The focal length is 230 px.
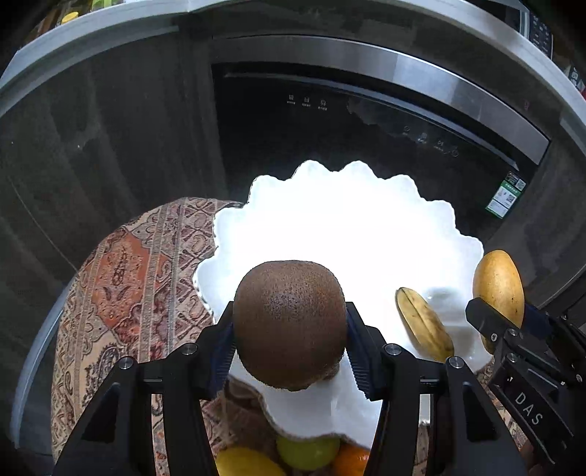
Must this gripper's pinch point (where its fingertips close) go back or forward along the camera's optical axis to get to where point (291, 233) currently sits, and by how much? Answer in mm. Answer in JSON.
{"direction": "forward", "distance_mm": 111}

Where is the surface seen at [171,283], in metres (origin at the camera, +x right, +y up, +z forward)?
(-0.131, -0.039, 0.226)

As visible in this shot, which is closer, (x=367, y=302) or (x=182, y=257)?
(x=367, y=302)

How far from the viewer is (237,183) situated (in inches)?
20.88

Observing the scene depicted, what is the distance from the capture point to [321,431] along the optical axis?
0.10 metres

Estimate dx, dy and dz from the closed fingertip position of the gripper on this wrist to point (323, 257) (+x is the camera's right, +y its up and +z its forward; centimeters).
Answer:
(3.7, 2.6, 11.0)

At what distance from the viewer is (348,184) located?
0.839 ft

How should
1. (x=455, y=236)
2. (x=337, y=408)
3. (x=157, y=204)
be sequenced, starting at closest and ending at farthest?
(x=337, y=408), (x=455, y=236), (x=157, y=204)

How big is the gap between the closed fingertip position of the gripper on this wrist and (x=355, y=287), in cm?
11.7

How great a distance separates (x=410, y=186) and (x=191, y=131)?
17.27 inches

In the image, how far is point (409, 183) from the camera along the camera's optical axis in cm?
24.1

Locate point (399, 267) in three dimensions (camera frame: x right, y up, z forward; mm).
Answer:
(128, -22, 238)

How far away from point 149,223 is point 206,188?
0.30m

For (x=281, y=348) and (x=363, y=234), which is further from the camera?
(x=363, y=234)

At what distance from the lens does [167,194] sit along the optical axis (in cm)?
43.5

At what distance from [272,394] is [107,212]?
397 mm

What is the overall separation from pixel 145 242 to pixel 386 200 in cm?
31.5

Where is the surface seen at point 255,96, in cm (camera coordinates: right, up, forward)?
(-6.1, 27.3, 33.3)

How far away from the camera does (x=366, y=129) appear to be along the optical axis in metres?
0.30

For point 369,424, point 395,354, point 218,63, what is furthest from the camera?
point 218,63

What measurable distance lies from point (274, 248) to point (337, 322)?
0.15 m

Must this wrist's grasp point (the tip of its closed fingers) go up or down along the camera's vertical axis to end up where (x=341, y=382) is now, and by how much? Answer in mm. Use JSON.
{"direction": "down", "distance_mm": 80}

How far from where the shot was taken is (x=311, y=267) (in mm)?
100

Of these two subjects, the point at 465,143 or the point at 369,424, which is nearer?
the point at 369,424

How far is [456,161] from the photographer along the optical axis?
253mm

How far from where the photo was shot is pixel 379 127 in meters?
0.28

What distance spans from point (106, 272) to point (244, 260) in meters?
0.20
